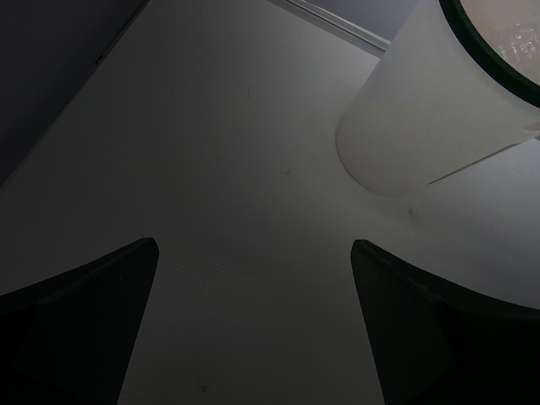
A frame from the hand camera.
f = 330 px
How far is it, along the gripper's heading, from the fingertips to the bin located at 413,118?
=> about 19.1 cm
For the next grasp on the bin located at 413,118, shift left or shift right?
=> right
